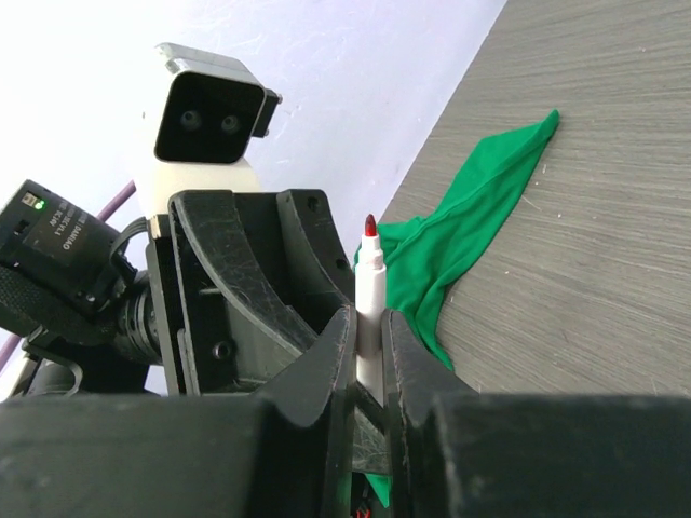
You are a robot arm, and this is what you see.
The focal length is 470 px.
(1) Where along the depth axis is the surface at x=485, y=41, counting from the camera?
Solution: ~67.8 cm
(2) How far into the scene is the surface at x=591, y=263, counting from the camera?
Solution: ~37.9 cm
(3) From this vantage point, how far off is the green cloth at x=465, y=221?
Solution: ~49.8 cm
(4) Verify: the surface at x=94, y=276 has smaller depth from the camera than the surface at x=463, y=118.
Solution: yes
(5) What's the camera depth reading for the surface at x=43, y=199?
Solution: ~22.1 cm
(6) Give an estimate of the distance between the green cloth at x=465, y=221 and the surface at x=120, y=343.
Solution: ~35.9 cm
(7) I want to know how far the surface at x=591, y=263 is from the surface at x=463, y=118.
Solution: ~32.3 cm
